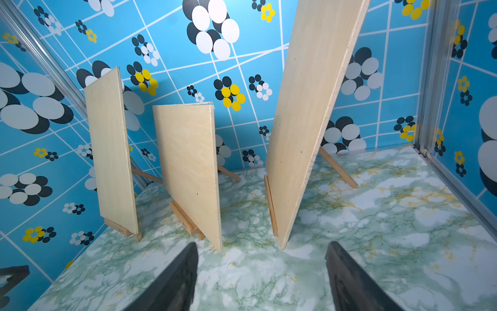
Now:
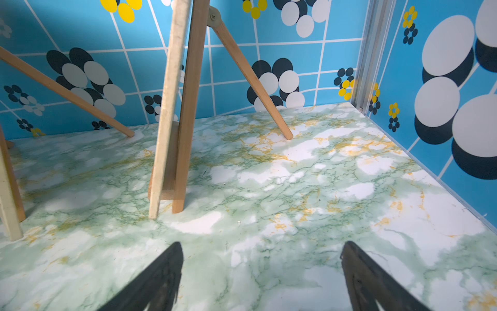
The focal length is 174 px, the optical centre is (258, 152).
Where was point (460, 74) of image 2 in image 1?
out of view
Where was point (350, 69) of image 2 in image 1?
[410, 117]
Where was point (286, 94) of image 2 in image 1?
[349, 141]
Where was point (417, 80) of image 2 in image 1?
[478, 138]
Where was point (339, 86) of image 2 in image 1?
[400, 131]
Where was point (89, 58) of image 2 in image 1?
hidden
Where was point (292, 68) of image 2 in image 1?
[352, 122]
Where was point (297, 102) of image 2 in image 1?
[359, 146]
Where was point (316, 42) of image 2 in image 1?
[373, 102]
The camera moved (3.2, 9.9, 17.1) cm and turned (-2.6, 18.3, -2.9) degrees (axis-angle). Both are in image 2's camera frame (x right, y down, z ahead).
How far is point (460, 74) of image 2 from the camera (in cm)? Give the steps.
In image 1: out of view, so can't triangulate
Depth ≈ 25.8 cm
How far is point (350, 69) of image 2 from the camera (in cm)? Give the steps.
In image 1: (410, 117)
Lens distortion: small, but non-square pixels can throw off triangulation
Depth ≈ 46.6 cm
